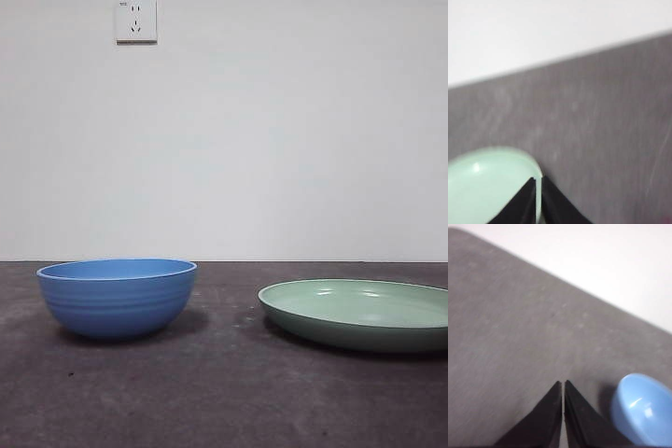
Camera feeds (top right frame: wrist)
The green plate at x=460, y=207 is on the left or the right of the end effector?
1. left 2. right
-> 1
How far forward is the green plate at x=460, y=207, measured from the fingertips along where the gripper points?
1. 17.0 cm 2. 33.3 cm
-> 1
